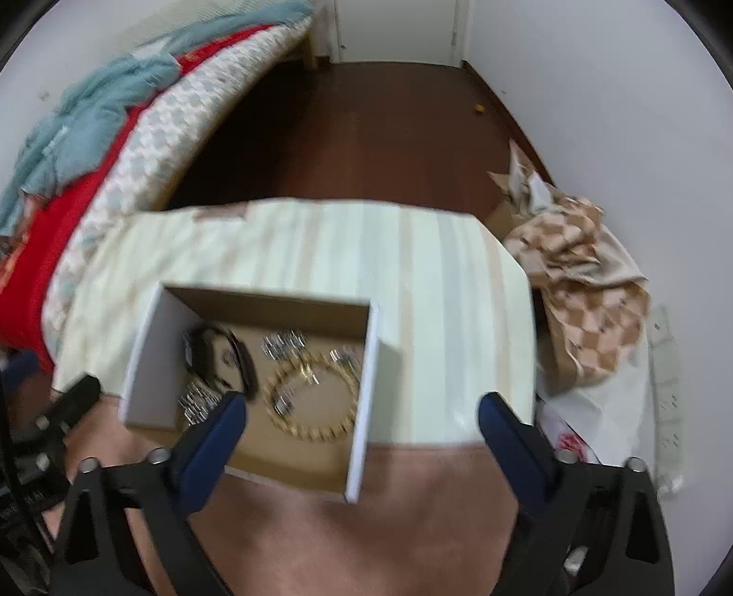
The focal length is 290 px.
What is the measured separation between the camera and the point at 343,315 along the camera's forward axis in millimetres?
200

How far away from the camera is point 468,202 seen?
2.978 ft

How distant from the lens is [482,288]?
251mm

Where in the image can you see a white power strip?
[669,393]

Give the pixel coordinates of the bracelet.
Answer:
(312, 398)

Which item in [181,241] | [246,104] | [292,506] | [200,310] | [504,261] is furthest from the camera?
[246,104]

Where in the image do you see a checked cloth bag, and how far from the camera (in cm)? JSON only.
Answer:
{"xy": [585, 285], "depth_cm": 50.7}

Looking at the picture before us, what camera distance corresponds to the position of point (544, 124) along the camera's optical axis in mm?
834

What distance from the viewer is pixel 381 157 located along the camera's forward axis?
101.1cm

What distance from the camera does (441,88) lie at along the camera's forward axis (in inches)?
52.57

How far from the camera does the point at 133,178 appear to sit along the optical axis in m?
0.374

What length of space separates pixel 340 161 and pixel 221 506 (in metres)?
1.081

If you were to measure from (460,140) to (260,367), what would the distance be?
1226mm

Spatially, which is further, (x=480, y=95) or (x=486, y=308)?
(x=480, y=95)

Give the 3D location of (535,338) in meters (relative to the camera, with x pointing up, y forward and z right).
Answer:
(-0.090, 0.585, 0.393)

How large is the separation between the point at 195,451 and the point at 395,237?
0.253m

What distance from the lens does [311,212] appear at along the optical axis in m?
0.301

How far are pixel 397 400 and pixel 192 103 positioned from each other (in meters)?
0.768

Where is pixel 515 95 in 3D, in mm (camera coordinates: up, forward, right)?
(977, 996, 709)

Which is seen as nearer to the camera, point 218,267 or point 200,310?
point 200,310
